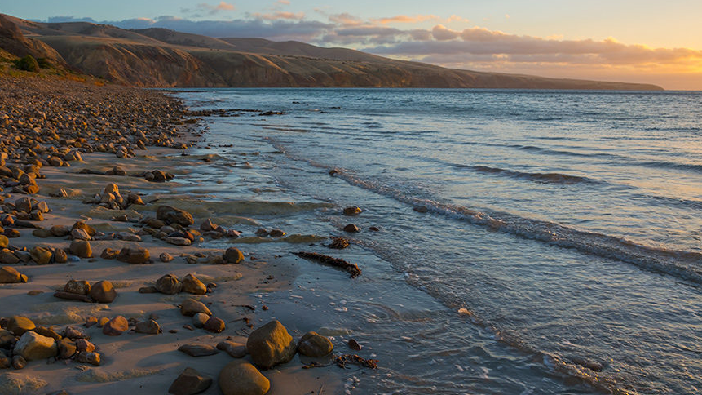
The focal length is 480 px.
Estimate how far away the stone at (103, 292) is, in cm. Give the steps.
Edges: (89, 292), (116, 292)
Actual span: about 19.5 cm
Span in pixels = 116 - 89 = 27 px
Distance from the camera = focal length * actual span / span in pixels = 480 * 19.5 / 27 = 346.7 cm
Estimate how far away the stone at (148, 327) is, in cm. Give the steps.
Edges: (135, 329), (161, 329)
Actual span: about 17.2 cm
Span in pixels = 161 - 135 = 26 px
Distance from the camera = focal length * actual span / span in pixels = 480 * 17.2 / 26 = 317.5 cm
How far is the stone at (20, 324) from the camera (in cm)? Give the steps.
Edges: (6, 327), (35, 326)
Actual span: about 17.1 cm
Span in pixels = sqrt((35 - 6)^2 + (327 - 326)^2) = 29 px
Distance from the camera = focal length * actual span / span in pixels = 480 * 17.1 / 29 = 283.0 cm
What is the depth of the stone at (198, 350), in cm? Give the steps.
Edges: (178, 349), (218, 350)
Actual span: about 24.3 cm
Span in pixels = sqrt((218 - 178)^2 + (350 - 349)^2) = 40 px
Distance from the camera = focal length * actual span / span in pixels = 480 * 24.3 / 40 = 291.6 cm
